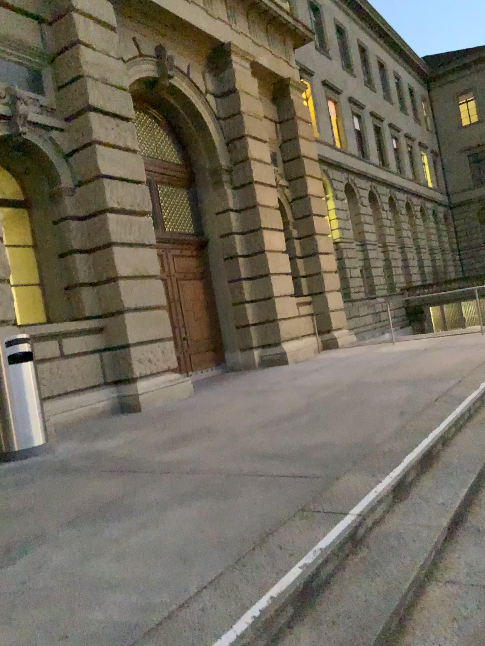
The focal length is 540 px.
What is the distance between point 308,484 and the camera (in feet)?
10.5

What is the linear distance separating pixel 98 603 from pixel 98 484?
73.4 inches

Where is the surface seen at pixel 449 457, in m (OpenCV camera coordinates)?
(1.43, 0.97, 3.70)

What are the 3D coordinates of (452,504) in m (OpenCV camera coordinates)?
(1.15, 1.03, 2.94)

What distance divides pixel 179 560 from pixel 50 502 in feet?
5.36

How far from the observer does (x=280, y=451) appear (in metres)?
4.04

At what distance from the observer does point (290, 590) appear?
205cm

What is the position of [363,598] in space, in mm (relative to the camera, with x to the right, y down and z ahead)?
(486, 1120, 2133)

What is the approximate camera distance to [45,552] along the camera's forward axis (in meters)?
2.74

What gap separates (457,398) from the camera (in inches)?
187

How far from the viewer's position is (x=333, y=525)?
254 cm

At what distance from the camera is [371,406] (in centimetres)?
491

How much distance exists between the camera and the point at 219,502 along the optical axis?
313cm

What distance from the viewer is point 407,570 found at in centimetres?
230
